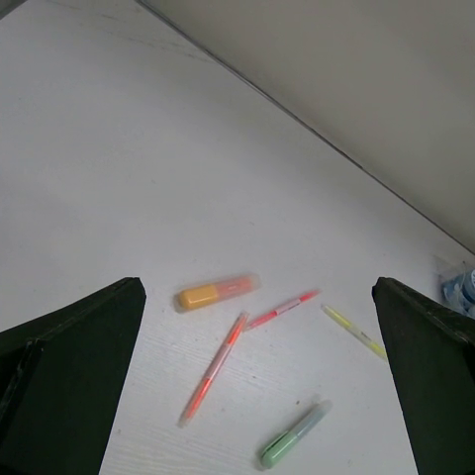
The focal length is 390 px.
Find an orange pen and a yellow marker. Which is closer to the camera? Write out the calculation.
Orange pen: pixel (215, 366), depth ~ 44.9 cm
Yellow marker: pixel (333, 314), depth ~ 59.3 cm
Depths: 44.9 < 59.3
Answer: orange pen
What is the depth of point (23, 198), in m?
0.402
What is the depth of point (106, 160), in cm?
47.5
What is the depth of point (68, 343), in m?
0.095
